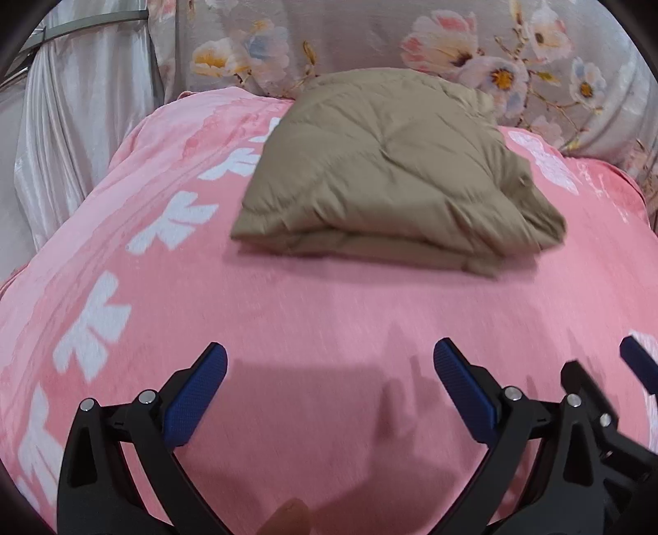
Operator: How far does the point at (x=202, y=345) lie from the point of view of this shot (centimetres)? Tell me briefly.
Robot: The point at (x=202, y=345) sits about 14.4 centimeters away.
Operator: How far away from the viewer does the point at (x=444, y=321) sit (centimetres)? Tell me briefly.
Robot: About 15.2 centimeters.
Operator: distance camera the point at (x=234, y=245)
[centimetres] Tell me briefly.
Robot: It's 21.0 centimeters away.
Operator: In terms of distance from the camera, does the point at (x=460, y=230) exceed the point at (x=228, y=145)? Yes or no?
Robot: no
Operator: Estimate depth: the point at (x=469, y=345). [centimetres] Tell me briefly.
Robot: Close to 13.8 centimeters.
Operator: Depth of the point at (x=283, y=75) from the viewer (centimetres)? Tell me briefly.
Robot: It's about 51.2 centimeters away.
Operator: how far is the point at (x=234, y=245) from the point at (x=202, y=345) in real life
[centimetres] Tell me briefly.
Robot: Around 9.6 centimeters.
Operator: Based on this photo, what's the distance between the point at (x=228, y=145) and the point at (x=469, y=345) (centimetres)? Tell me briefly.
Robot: Roughly 47.5 centimeters.
